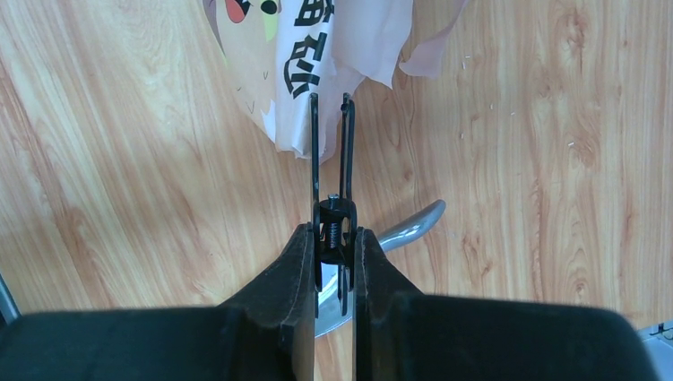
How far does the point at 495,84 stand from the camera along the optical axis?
1.193 feet

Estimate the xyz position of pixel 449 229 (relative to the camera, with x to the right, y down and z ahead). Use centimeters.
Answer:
(11.5, 4.0, 39.2)

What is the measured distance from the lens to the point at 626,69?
38.4 centimetres

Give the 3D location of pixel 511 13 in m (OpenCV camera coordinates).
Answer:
(0.159, -0.161, 0.350)

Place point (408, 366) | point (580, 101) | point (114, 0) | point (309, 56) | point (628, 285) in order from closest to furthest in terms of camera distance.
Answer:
point (408, 366) < point (309, 56) < point (114, 0) < point (580, 101) < point (628, 285)

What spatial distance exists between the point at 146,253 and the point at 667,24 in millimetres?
546

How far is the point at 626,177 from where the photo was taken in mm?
416

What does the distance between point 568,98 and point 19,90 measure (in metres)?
0.485

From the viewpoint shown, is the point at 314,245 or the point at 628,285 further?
the point at 628,285

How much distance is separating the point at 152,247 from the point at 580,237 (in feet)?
1.449

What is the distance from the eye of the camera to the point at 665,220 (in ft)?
1.442

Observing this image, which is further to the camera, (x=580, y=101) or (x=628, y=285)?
(x=628, y=285)

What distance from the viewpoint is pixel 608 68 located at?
381 mm

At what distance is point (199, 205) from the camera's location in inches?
13.40

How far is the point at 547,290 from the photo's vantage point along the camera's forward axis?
43.3 cm

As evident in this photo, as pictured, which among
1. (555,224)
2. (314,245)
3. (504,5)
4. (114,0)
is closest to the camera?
(314,245)

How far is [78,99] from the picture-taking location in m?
0.303

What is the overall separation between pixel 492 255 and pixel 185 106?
1.099 ft

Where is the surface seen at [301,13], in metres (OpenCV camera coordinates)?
(-0.015, -0.077, 0.167)

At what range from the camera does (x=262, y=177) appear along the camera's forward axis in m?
0.345

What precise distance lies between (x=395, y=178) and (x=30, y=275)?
33.6cm

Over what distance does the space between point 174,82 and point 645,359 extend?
0.339m

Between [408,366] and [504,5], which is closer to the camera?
[408,366]
